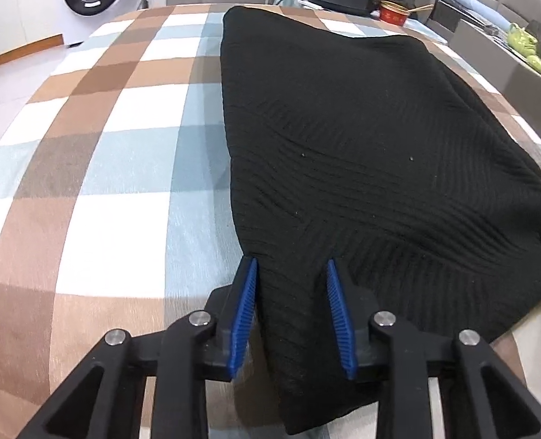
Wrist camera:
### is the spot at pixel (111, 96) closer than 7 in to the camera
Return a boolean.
false

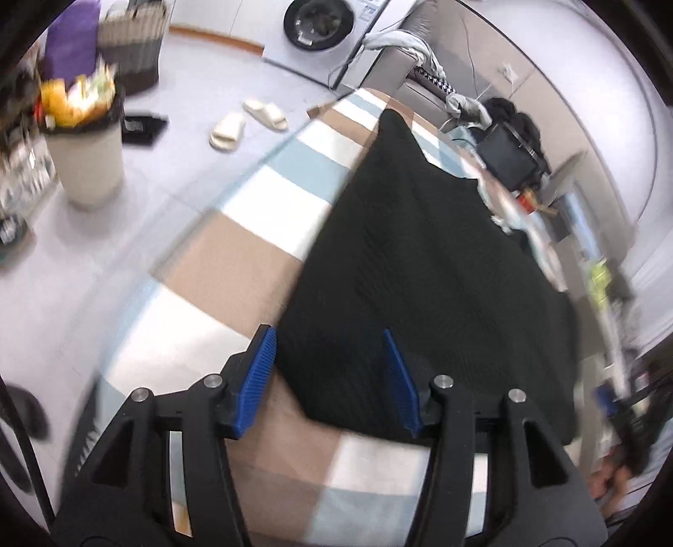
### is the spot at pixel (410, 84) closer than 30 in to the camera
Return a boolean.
false

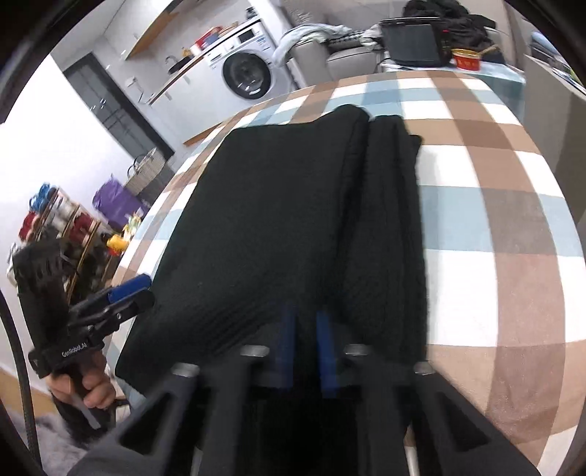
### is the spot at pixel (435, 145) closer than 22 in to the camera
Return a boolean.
true

